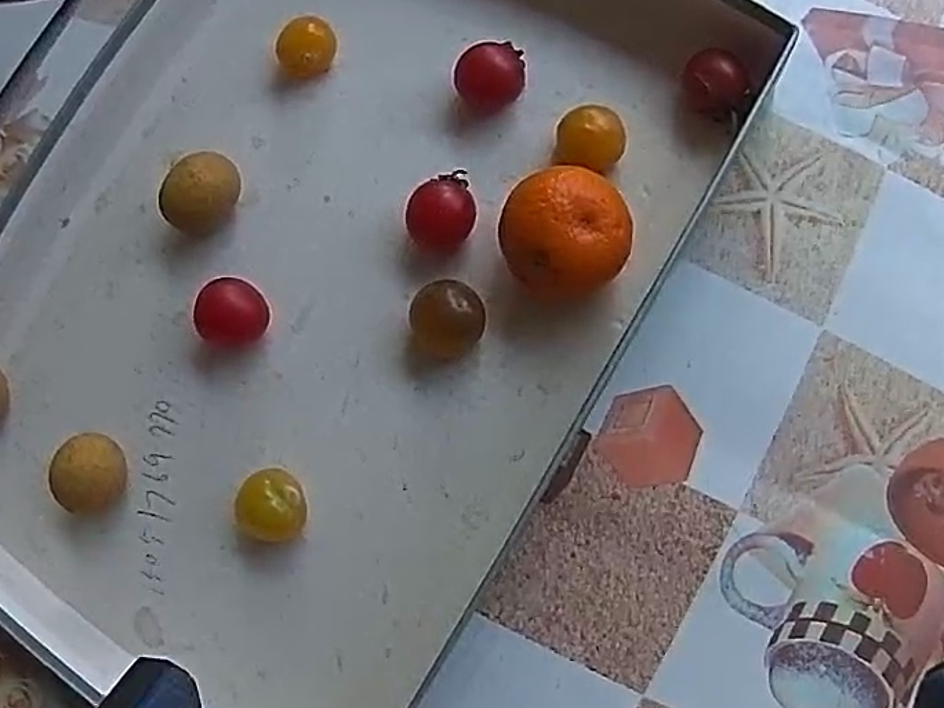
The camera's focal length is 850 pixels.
Q: open gripper how much for the orange near (562, 227)? In cm, please.
A: I'd estimate 3.9 cm.
Q: From this vantage point, how far off is the red tomato near (439, 214)? In cm, please.
A: Roughly 25.0 cm from the viewpoint.
